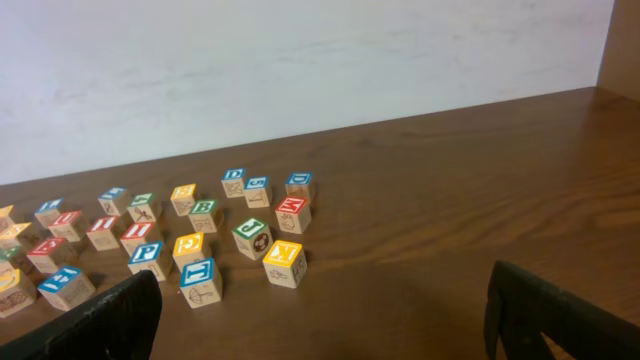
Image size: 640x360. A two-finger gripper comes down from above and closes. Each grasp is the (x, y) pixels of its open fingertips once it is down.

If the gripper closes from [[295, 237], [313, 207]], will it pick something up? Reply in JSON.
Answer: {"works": true}

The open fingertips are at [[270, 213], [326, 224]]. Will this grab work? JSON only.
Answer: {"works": true}

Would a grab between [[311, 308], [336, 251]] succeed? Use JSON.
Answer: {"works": false, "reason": "misses"}

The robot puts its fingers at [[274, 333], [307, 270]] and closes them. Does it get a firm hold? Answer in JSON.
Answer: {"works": false, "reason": "finger_hits_object"}

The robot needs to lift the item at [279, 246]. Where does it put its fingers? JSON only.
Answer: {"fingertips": [[263, 268], [313, 260]]}

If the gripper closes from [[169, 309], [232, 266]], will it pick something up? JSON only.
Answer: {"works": true}

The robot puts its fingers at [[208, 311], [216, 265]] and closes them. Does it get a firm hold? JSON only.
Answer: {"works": true}

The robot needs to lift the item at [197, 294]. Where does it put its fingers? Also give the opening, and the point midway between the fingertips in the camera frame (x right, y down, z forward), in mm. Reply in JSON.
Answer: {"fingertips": [[178, 295], [233, 281]], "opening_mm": 54, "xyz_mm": [-108, 107, 315]}

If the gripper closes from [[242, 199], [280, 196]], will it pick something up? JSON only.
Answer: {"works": true}

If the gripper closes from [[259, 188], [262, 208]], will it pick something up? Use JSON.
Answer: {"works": true}

